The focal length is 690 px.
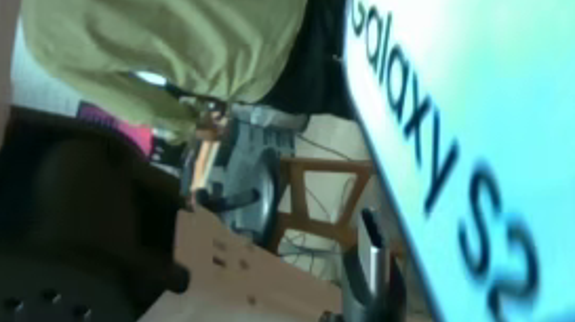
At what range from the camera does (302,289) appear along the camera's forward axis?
0.353 meters

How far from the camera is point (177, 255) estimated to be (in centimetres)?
31.2

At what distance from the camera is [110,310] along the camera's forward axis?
292 millimetres

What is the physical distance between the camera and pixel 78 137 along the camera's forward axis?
0.319 meters

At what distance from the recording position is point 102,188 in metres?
0.306

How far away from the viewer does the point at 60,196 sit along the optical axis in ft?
0.953
